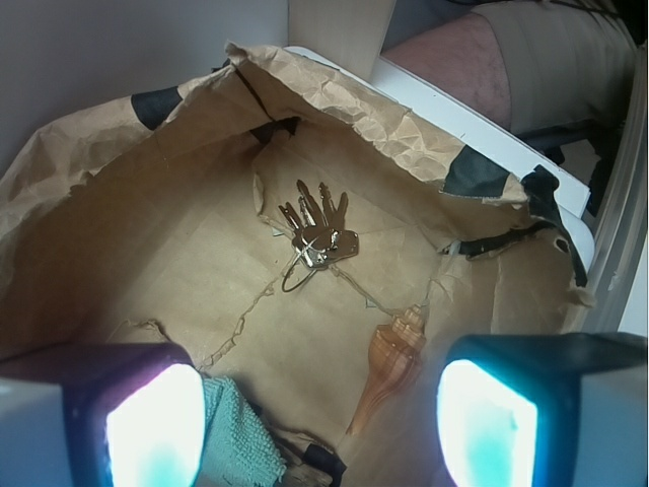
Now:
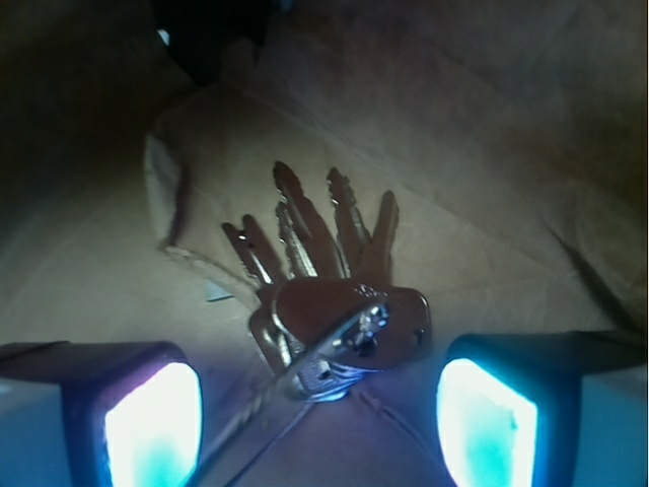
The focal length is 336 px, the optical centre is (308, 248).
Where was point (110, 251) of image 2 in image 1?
[231, 216]
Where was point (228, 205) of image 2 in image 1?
[279, 198]
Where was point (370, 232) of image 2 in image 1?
[336, 209]
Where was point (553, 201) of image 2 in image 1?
[407, 197]
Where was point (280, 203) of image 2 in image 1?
[300, 197]
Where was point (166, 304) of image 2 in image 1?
[257, 237]
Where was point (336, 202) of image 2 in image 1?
[322, 197]
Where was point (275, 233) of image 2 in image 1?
[299, 209]
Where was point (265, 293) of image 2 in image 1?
[296, 232]
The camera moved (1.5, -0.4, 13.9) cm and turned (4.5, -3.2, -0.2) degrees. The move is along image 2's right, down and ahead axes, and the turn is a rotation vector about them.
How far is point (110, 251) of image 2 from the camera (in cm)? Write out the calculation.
Same point in image 1: (231, 216)
Lens distortion: small
Without the rotation = (231, 216) rotated by (-4.5, 3.2, 0.2) degrees = (251, 242)
Disparity in x = 251 - 110 = 141 px
Pixels from centre = 251 - 308 = -57 px
Depth = (focal length * move right - pixels from centre * move ahead) / disparity = (336 * 1.5 - (-57) * 13.9) / 141 = (504 - (-792.3)) / 141 = 1296.3 / 141 = 9.2 cm
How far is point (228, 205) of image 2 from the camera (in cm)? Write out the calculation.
Same point in image 1: (279, 198)
Lens distortion: small
Without the rotation = (279, 198) rotated by (-4.5, 3.2, 0.2) degrees = (298, 225)
Disparity in x = 298 - 228 = 70 px
Pixels from centre = 298 - 308 = -10 px
Depth = (focal length * move right - pixels from centre * move ahead) / disparity = (336 * 1.5 - (-10) * 13.9) / 70 = (504 - (-139)) / 70 = 643 / 70 = 9.2 cm
